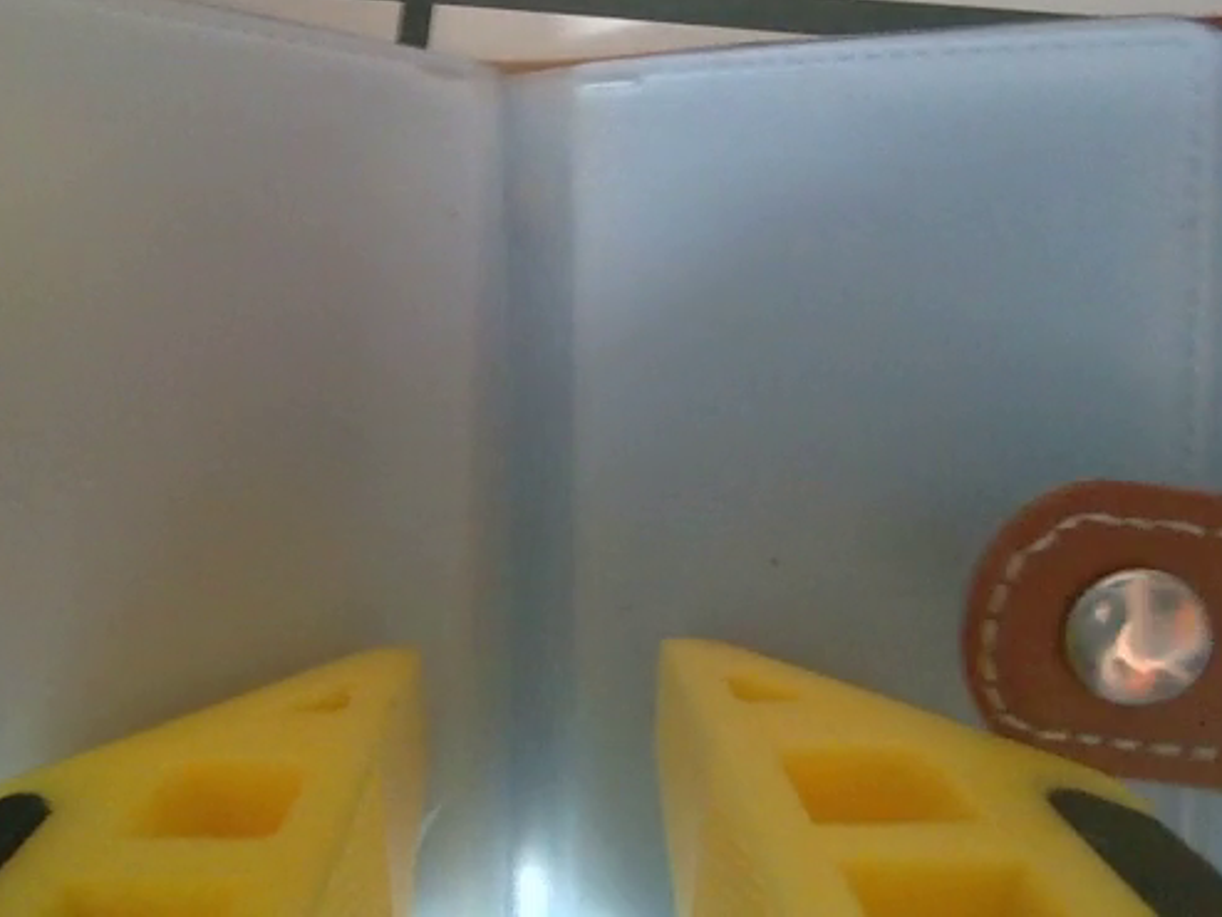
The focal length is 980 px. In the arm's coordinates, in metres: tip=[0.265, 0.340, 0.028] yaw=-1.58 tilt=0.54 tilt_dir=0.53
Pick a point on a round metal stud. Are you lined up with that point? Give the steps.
Round metal stud: pixel (1141, 638)
Spot straight below the gripper: (571, 656)
Offset right in the image ~ 0.051 m
Offset up in the image ~ 0.008 m
Image right, in the arm's axes = (cos(yaw), sin(yaw)) = (cos(-1.58), sin(-1.58)) = (-0.009, -1.000)
Image up, in the arm's axes = (-sin(yaw), cos(yaw)) = (1.000, -0.009)
Move = offset right * image right + offset up * image up = 0.051 * (-0.009, -1.000) + 0.008 * (1.000, -0.009) = (0.008, -0.051) m
Target = tip + move = (0.265, 0.340) + (0.008, -0.051) = (0.273, 0.289) m
Distance to move = sqrt(0.008**2 + (-0.051)**2) = 0.052 m
Lined up (within 0.02 m)? 0.052 >= 0.02, so no
